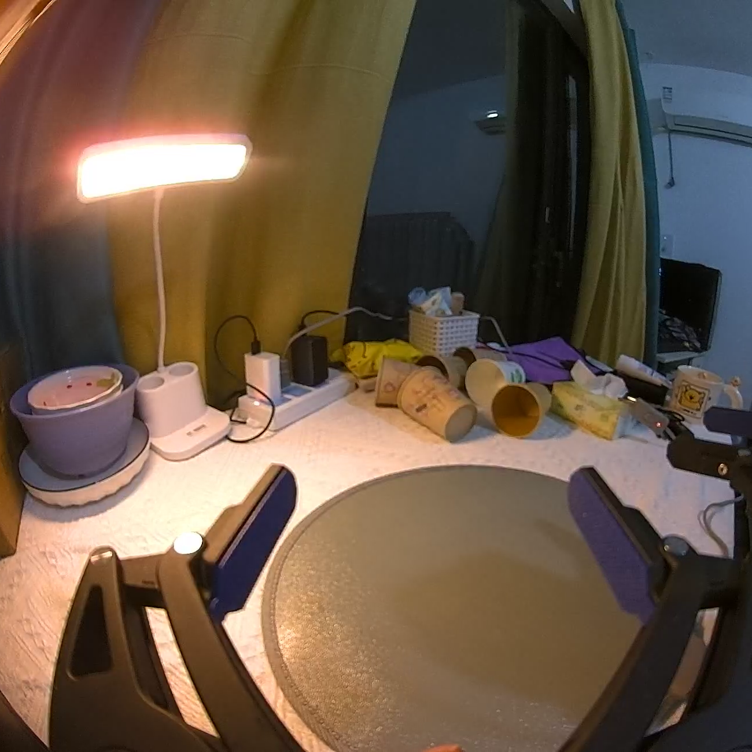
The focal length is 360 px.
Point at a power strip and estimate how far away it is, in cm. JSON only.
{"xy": [298, 400], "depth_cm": 44.3}
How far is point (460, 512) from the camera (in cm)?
29.5
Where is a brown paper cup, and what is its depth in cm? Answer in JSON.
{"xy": [430, 400], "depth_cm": 42.6}
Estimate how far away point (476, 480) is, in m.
0.345
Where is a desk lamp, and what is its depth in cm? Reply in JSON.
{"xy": [182, 424], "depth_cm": 34.3}
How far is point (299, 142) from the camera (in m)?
0.371
